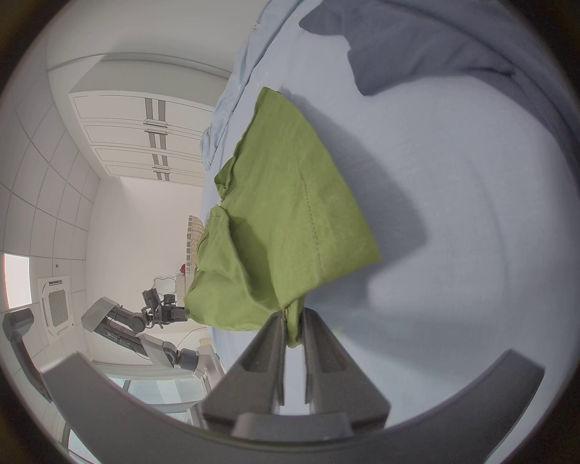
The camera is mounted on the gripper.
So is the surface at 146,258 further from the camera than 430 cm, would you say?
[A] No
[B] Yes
[A] No
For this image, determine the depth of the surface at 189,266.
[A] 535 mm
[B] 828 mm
[A] 535 mm
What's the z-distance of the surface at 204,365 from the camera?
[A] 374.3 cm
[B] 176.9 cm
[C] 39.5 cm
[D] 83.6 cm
[C] 39.5 cm
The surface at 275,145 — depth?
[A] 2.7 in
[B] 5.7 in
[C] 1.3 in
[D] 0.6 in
[B] 5.7 in
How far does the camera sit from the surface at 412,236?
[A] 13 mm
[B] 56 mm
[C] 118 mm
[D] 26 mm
[B] 56 mm
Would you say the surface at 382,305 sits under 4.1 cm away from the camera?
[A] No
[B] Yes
[A] No
